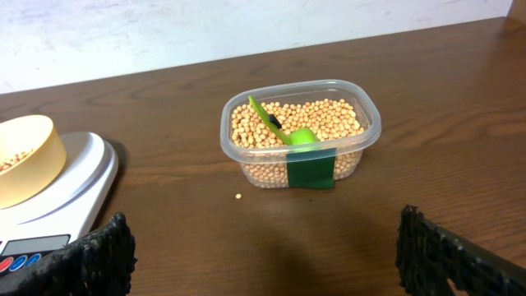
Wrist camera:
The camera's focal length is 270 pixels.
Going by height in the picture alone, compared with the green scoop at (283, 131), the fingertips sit lower.
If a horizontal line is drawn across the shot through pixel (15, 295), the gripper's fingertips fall above it.
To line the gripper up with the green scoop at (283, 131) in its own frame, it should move 2.3 cm to the right and 3.1 cm down.
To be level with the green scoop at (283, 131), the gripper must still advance 19.2 cm.
